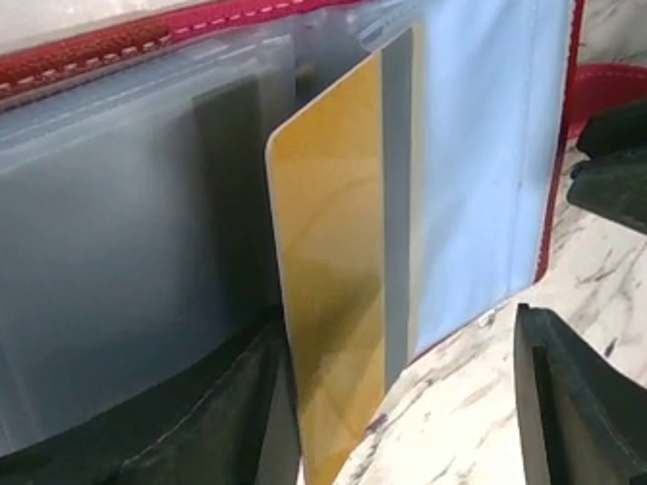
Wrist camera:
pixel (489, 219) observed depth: 18.0 cm
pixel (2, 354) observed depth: 11.4 cm
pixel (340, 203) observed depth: 13.1 cm
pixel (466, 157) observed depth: 16.4 cm
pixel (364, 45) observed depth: 13.4 cm
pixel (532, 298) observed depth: 23.7 cm
